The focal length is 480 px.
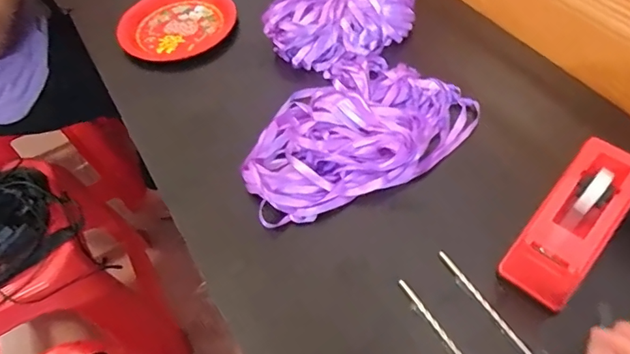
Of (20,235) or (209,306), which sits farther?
(209,306)

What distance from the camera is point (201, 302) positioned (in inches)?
50.35

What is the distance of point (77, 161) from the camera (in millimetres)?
1670

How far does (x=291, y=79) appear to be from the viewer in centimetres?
67.1

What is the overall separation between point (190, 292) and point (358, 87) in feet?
2.92

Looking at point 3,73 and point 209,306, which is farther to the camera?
point 209,306

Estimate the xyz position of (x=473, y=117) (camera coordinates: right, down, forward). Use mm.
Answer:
(189, -71, 566)

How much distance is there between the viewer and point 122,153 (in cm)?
131.6

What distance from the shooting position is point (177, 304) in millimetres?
1268

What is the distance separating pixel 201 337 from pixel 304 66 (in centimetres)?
85.3

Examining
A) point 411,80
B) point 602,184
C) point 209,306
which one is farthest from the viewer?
point 209,306

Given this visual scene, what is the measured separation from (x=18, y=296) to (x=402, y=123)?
69.5 centimetres

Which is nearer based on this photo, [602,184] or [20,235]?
[602,184]

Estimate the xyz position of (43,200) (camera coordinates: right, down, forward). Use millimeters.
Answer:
(-492, 40, 900)

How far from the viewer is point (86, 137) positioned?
1258 millimetres

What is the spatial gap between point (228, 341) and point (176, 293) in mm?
184

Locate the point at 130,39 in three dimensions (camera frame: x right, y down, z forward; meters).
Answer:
(-0.266, -0.199, 0.695)

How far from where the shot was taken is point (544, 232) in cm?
41.0

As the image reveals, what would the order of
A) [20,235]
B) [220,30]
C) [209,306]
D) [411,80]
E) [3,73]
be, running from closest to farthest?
[411,80] < [220,30] < [20,235] < [3,73] < [209,306]

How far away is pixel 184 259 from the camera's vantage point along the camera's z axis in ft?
4.31

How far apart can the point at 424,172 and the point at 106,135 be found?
0.99 metres

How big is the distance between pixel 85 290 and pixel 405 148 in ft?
2.17

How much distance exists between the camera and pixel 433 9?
782 mm
